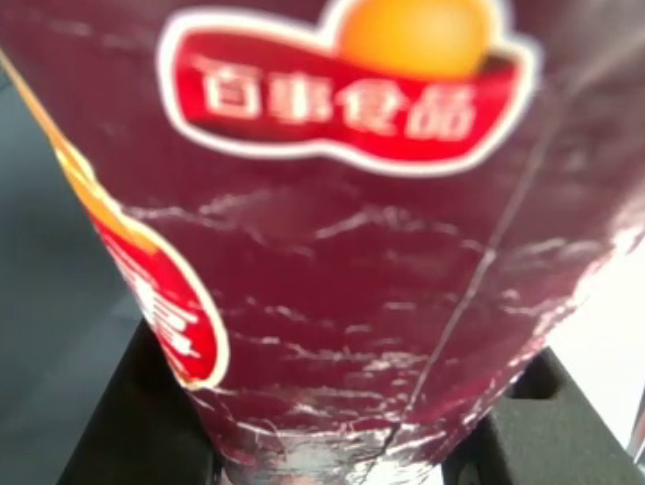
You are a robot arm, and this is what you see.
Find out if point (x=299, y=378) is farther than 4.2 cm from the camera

yep

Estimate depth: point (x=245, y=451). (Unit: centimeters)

7.7 cm

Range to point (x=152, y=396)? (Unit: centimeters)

8.2 cm

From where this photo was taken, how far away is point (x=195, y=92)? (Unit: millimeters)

36 mm

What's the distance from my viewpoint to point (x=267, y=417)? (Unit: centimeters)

6.8 cm

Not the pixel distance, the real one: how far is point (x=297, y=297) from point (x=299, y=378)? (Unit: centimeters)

1.4 cm

